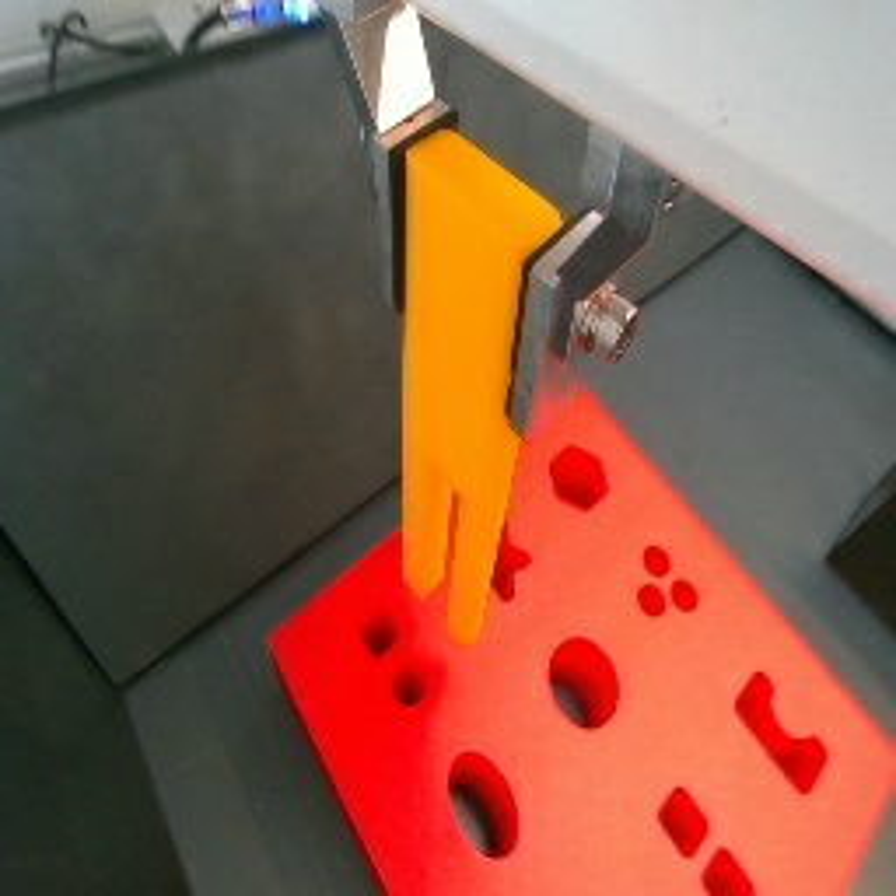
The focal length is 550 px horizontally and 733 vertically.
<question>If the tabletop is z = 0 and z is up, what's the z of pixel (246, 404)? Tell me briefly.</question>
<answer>Its height is 6.3 centimeters.</answer>
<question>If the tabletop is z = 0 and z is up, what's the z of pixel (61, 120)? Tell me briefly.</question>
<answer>It's 15.8 centimeters up.</answer>
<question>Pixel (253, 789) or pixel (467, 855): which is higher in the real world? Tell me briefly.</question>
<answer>It's pixel (467, 855).</answer>
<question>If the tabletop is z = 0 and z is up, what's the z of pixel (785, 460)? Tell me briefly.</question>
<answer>Its height is 0.0 centimeters.</answer>
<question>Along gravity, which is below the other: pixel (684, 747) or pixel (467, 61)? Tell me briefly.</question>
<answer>Pixel (684, 747) is lower.</answer>
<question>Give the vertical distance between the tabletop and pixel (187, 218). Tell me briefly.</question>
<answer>Its height is 12.3 centimeters.</answer>
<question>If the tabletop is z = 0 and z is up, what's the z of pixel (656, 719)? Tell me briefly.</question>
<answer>Its height is 5.0 centimeters.</answer>
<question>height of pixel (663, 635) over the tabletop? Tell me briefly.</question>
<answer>It's 5.0 centimeters up.</answer>
